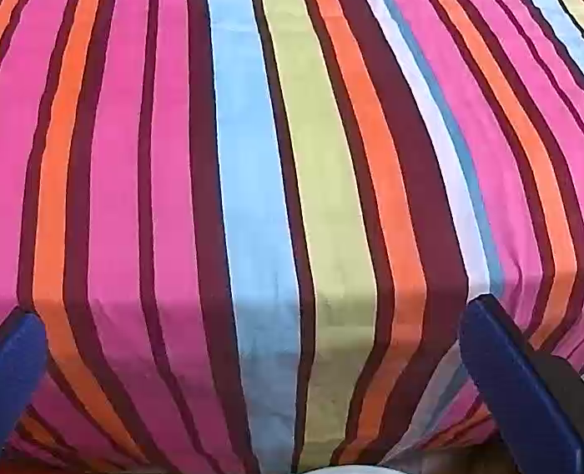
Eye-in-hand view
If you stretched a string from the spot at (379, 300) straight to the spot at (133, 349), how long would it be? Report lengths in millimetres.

About 121 millimetres.

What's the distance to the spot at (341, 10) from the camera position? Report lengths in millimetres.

About 332 millimetres.

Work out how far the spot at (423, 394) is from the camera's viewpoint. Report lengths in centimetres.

About 32.2 centimetres.

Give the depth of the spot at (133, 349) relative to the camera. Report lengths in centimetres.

About 24.0 centimetres.

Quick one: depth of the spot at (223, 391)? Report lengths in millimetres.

About 278 millimetres.

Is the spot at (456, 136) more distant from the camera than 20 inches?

No.

